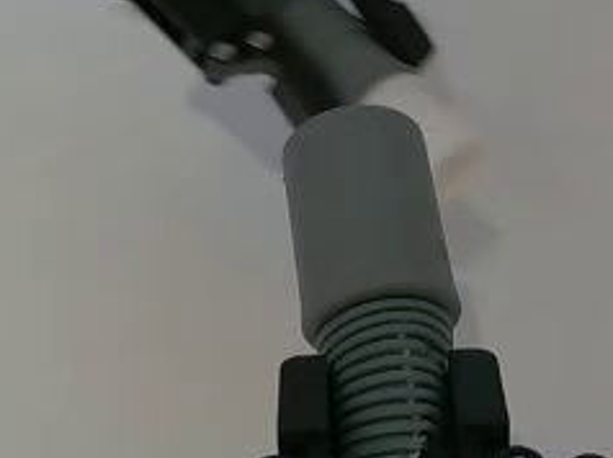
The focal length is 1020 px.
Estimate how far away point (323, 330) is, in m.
0.169
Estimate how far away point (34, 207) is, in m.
0.324
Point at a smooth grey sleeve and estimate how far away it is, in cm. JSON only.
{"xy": [364, 217], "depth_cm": 17.2}
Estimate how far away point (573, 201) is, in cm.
34.5
